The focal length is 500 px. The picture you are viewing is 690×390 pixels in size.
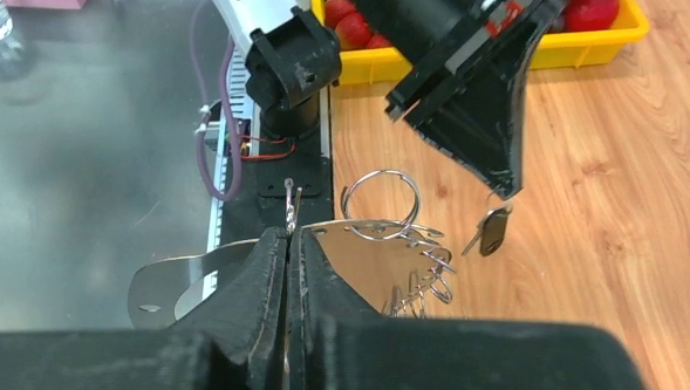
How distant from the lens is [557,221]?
0.54m

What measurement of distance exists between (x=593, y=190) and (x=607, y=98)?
0.13 meters

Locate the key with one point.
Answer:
(494,228)

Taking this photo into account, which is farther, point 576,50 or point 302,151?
point 576,50

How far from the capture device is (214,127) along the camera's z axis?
1.911 ft

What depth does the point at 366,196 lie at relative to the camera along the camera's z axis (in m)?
0.55

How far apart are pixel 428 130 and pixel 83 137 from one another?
0.44m

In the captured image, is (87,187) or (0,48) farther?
(0,48)

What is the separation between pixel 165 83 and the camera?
61.3cm

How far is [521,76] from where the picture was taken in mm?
292

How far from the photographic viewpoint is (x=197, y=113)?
1.942 ft

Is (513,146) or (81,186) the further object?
(81,186)

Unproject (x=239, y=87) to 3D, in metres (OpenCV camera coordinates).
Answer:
(-0.132, -0.134, 0.613)

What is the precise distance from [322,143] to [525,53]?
32.6 cm

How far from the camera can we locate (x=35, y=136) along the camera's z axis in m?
0.57

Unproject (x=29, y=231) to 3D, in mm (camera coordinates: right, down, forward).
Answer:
(-341, 40, 509)

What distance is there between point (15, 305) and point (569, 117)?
0.63 m

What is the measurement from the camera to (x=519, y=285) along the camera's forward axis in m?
0.51
